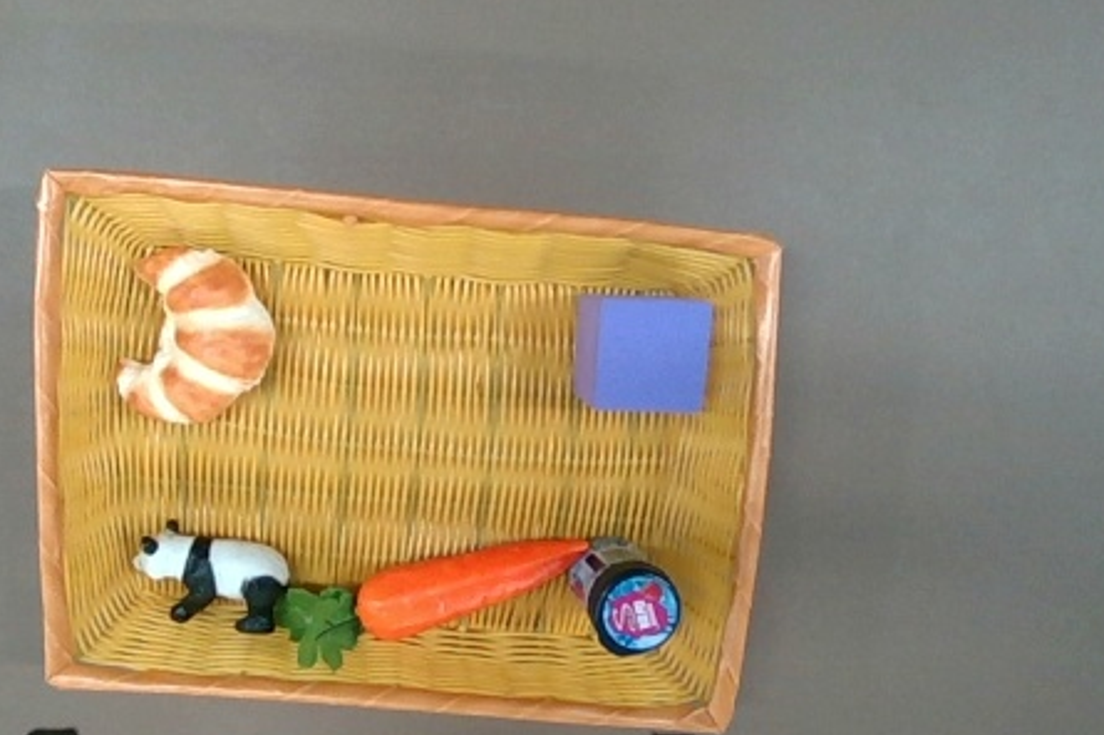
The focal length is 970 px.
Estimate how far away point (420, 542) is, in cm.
59.3
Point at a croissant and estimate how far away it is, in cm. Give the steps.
Position in the image: (214, 343)
Edge pixels: (184, 424), (215, 253)
Apparent span = sqrt((215 - 184)**2 + (424 - 253)**2) = 174 px
Real span ~ 9.6 cm
Distance from the camera = focal length * real span / apparent span = 970 * 9.6 / 174 = 53.5 cm
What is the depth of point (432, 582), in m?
0.570
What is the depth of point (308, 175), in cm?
56.2
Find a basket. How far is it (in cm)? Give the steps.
Position in the image: (413, 428)
Edge pixels: (37, 426), (765, 478)
Apparent span = sqrt((765 - 37)**2 + (478 - 426)**2) = 730 px
Real span ~ 39.7 cm
Distance from the camera = focal length * real span / apparent span = 970 * 39.7 / 730 = 52.8 cm
